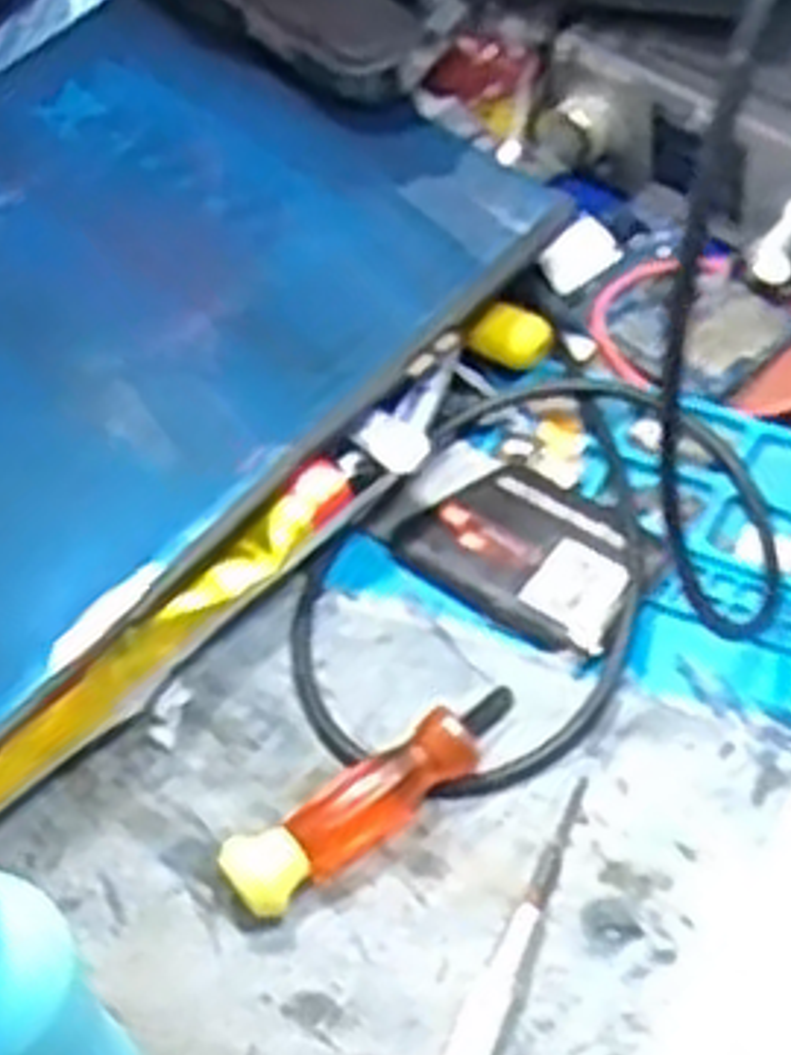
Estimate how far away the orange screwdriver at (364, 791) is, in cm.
34.7
